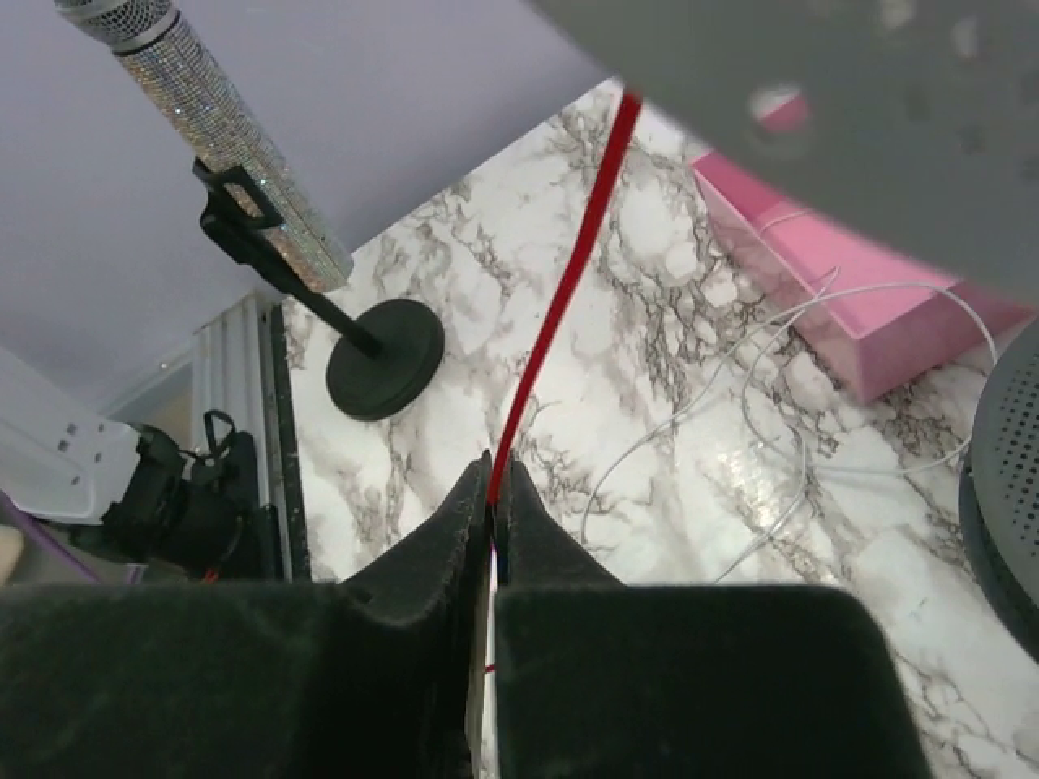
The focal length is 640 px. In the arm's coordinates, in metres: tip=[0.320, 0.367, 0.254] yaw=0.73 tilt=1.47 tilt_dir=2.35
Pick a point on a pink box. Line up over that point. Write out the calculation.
Pink box: pixel (879, 340)
Going straight down, the gripper lands at: (704, 662)
Offset right in the image ≈ 0.118 m
Offset up in the image ≈ 0.123 m
Image right, in the arm's axes = (cos(yaw), sin(yaw)) = (cos(0.73), sin(0.73)) = (0.745, 0.667)
Image up, in the arm's axes = (-sin(yaw), cos(yaw)) = (-0.667, 0.745)
Move = offset right × image right + offset up × image up = 0.118 × (0.745, 0.667) + 0.123 × (-0.667, 0.745) = (0.006, 0.170) m
New position = tip + move = (0.320, 0.367) + (0.006, 0.170) = (0.326, 0.537) m
Distance to move = √(0.006² + 0.170²) = 0.170 m
Lined up to begin with (within 0.02 m)? 0.170 ≥ 0.02, so no
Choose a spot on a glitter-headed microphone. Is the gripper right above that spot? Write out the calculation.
Glitter-headed microphone: pixel (150, 36)
Going straight down, the gripper lands at: (704, 662)
Offset right in the image ≈ -0.162 m
Offset up in the image ≈ 0.240 m
Image right, in the arm's axes = (cos(yaw), sin(yaw)) = (cos(0.73), sin(0.73)) = (0.745, 0.667)
Image up, in the arm's axes = (-sin(yaw), cos(yaw)) = (-0.667, 0.745)
Move = offset right × image right + offset up × image up = -0.162 × (0.745, 0.667) + 0.240 × (-0.667, 0.745) = (-0.281, 0.071) m
New position = tip + move = (0.320, 0.367) + (-0.281, 0.071) = (0.039, 0.438) m
Distance to move = √((-0.281)² + 0.071²) = 0.290 m
Lined up (within 0.02 m)? 0.290 ≥ 0.02, so no
